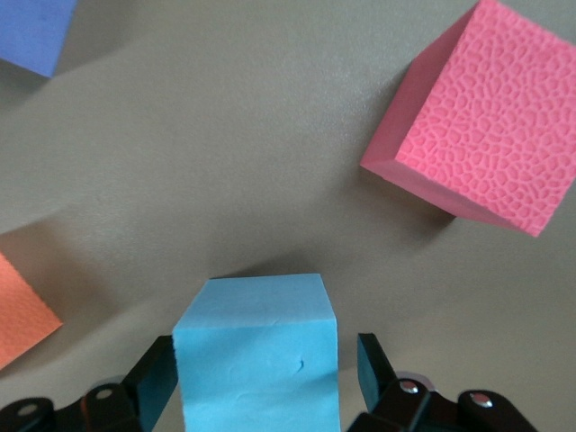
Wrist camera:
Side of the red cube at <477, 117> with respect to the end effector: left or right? right
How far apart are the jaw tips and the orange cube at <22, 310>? ~124 mm
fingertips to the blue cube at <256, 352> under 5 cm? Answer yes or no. yes
